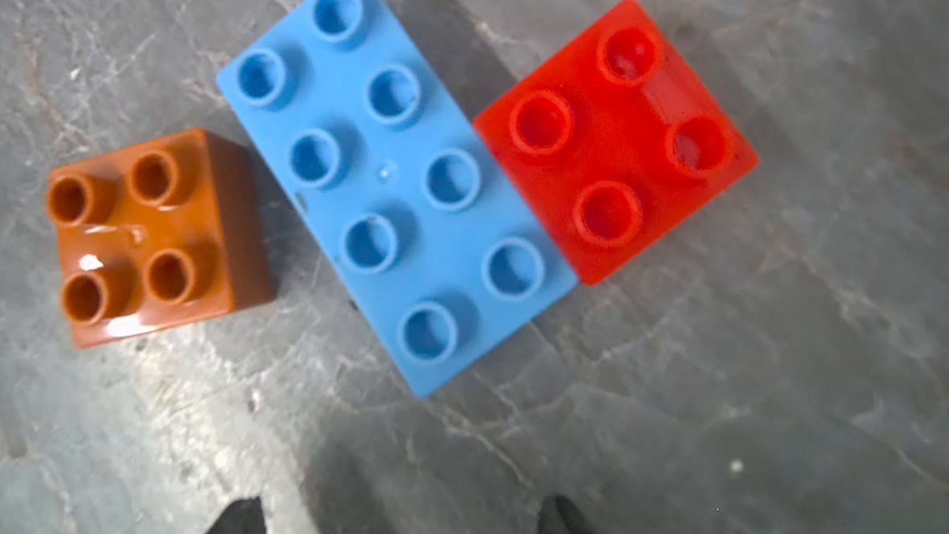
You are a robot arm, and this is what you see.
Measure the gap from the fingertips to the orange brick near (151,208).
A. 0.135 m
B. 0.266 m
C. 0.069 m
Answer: C
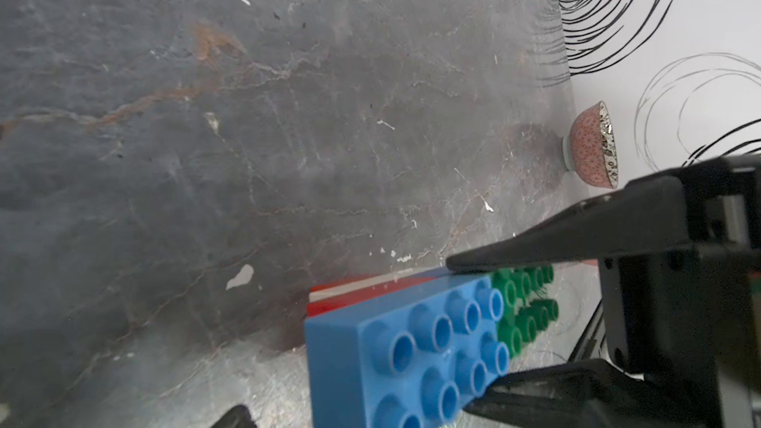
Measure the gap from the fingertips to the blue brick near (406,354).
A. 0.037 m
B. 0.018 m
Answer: B
